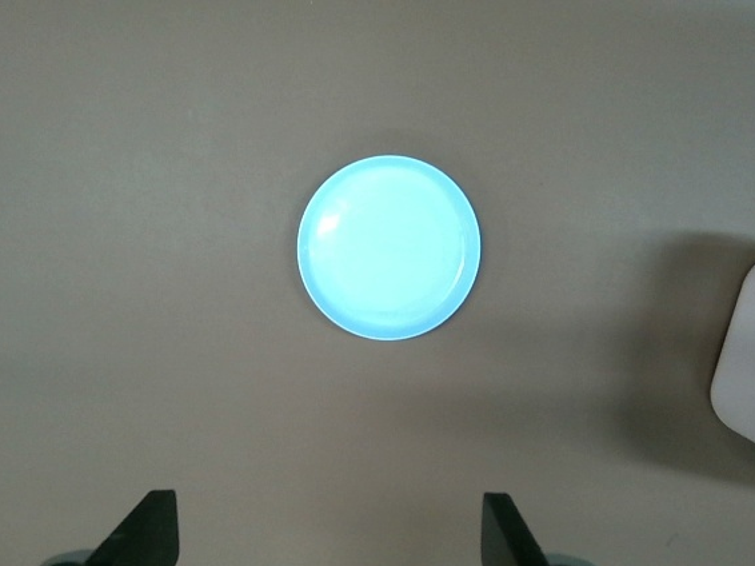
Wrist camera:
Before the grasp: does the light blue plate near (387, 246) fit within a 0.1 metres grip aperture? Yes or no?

No

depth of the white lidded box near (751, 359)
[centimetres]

48.4 centimetres

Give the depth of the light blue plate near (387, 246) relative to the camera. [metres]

0.536 metres

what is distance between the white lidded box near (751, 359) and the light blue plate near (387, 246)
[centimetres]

36.4 centimetres

